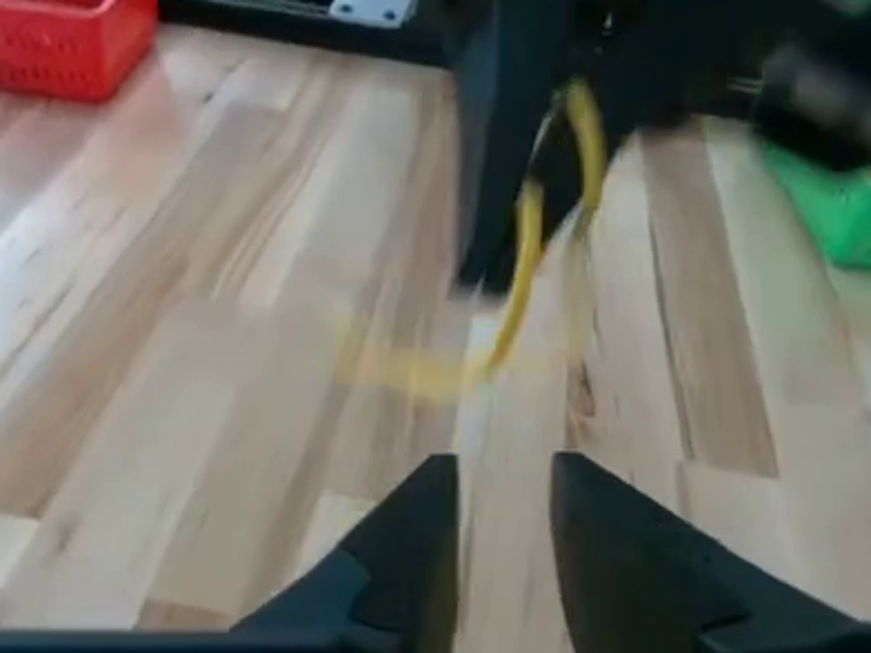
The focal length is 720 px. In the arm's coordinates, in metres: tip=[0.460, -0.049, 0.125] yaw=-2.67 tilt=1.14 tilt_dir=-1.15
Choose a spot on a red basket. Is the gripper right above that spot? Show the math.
Red basket: at (34, 25)
Spot straight below the gripper: below the picture
Offset right in the picture ≈ -0.223 m
Offset up in the picture ≈ 0.329 m
Picture right, in the arm's axes = (cos(yaw), sin(yaw)) = (cos(-2.67), sin(-2.67)) = (-0.891, -0.454)
Picture up, in the arm's axes = (-sin(yaw), cos(yaw)) = (0.454, -0.891)
Move = offset right · picture right + offset up · picture up = -0.223 · (-0.891, -0.454) + 0.329 · (0.454, -0.891) = (0.348, -0.192) m
Target = tip + move = (0.460, -0.049) + (0.348, -0.192) = (0.808, -0.241) m
Distance to move = √(0.348² + (-0.192)²) = 0.397 m
Lined up (within 0.02 m)? 0.397 ≥ 0.02, so no
